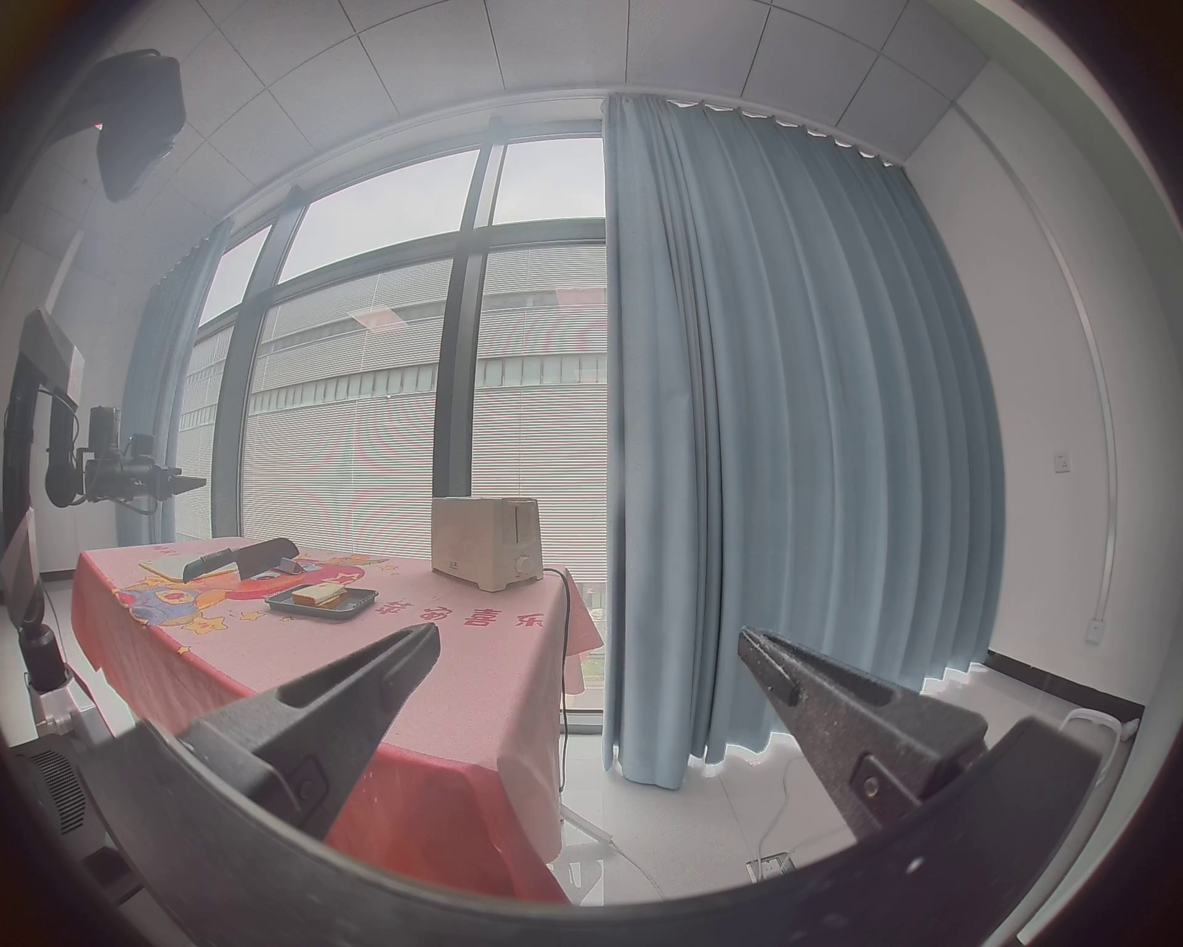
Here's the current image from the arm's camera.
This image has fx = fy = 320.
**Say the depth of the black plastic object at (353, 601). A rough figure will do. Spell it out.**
four hundred eight millimetres

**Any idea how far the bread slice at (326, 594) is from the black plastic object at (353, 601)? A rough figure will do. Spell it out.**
forty-six millimetres

